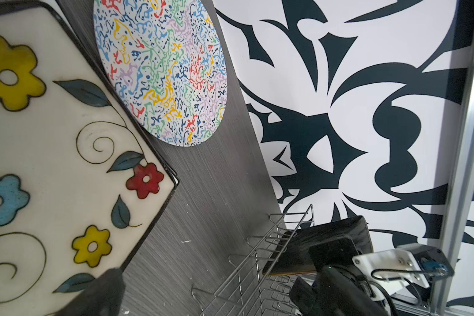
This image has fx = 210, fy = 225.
**Question:** For someone behind the camera facing the same way, is the flowered square plate at pixel 28,162 on their left-hand side?
**Answer:** yes

**Question:** Sorting detections by x descending, would the flowered square plate at pixel 28,162 come after or before an object sitting exactly at the image centre?
**Answer:** after

